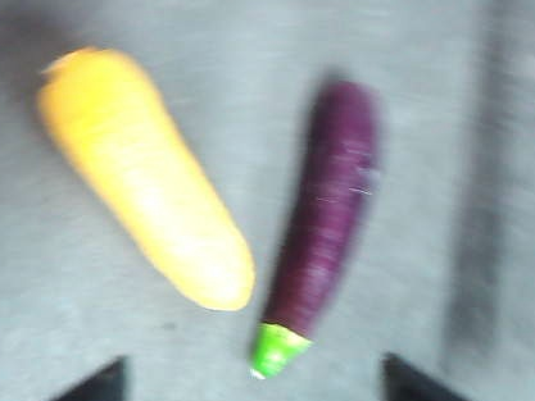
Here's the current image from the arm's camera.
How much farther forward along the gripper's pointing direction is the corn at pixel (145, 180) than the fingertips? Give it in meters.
0.134
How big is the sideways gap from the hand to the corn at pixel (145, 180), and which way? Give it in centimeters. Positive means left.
4.8
